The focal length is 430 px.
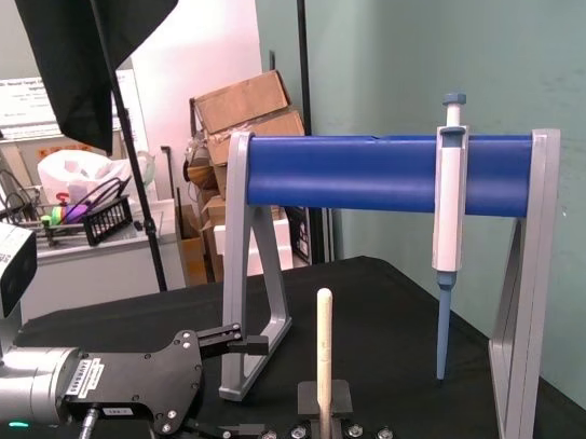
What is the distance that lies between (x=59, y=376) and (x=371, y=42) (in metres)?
1.223

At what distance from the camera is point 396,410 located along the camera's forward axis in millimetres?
426

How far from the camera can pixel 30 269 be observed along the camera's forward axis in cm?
26.1

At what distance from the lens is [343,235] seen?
1.731m

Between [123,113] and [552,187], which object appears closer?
[552,187]

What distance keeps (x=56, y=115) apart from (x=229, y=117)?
0.831 meters

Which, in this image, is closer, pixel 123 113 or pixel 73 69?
pixel 73 69

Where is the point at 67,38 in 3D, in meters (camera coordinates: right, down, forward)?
(-0.494, -0.397, 0.948)

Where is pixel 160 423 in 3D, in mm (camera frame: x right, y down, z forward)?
(-92, 142, 289)

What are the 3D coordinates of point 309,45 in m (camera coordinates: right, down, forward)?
(0.067, -0.708, 1.764)

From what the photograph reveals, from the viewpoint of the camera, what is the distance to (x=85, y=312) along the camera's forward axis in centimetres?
66.6

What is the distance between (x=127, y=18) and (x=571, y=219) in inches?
41.73

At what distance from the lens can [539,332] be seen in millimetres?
348

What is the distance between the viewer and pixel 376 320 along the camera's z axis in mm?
592

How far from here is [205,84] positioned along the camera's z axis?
2575mm

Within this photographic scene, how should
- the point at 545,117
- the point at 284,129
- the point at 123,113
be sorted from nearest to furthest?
the point at 545,117
the point at 123,113
the point at 284,129

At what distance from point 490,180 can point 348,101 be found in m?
1.194

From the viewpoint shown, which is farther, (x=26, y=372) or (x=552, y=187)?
(x=552, y=187)

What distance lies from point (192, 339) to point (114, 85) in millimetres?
897

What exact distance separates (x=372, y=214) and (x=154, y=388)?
1.201 metres

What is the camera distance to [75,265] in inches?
45.28

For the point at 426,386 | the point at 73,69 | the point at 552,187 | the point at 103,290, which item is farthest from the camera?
the point at 103,290

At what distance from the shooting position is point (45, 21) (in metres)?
0.905
